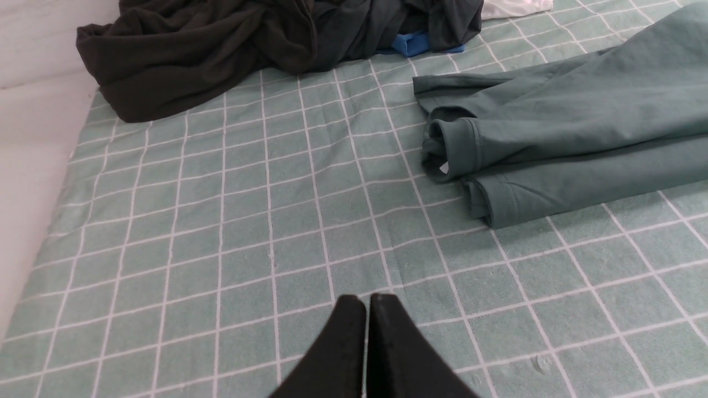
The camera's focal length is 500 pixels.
Next, the distance between the rolled cuff near (451, 149) and the spot at (667, 141). Round it. Tell me briefly.
Somewhere around 18 cm.

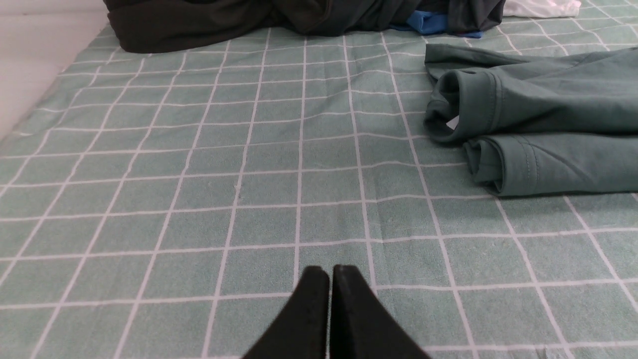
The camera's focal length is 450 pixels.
Next, the distance between the spot at (48, 161) and the spot at (599, 323). Round it. Tell me briefly.
Somewhere around 43 cm.

